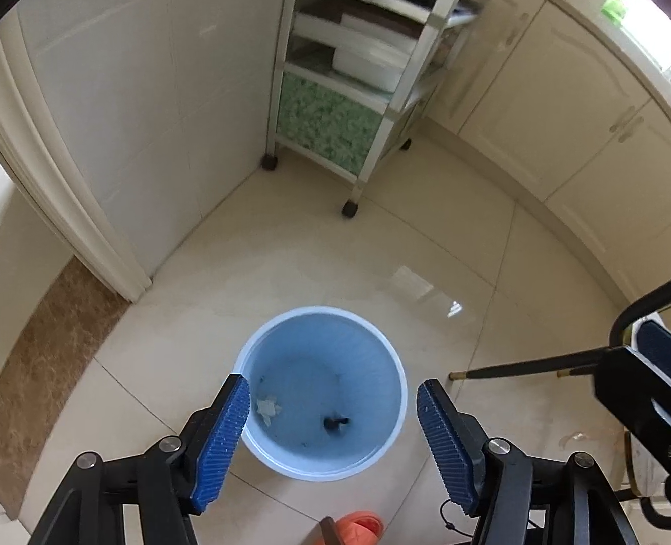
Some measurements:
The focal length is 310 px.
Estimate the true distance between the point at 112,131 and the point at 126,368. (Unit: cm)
51.6 cm

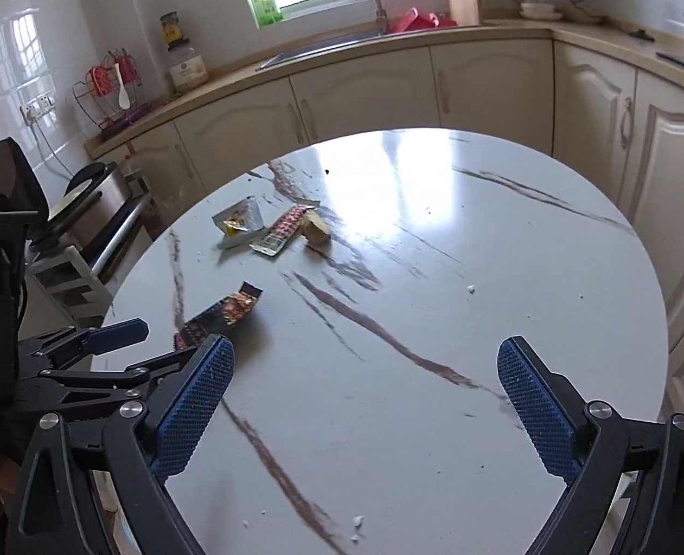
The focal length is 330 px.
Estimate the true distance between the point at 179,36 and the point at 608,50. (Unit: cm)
156.3 cm

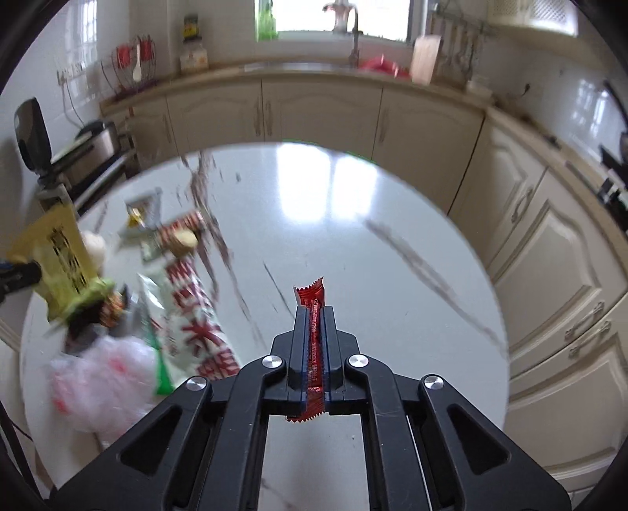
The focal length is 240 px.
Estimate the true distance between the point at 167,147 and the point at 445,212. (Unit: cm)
129.6 cm

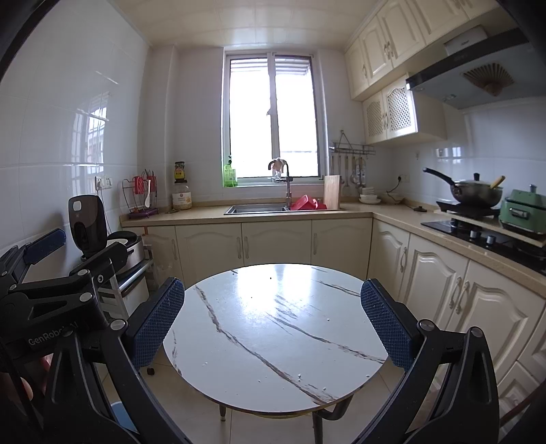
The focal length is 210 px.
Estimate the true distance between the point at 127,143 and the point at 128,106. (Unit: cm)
30.9 cm

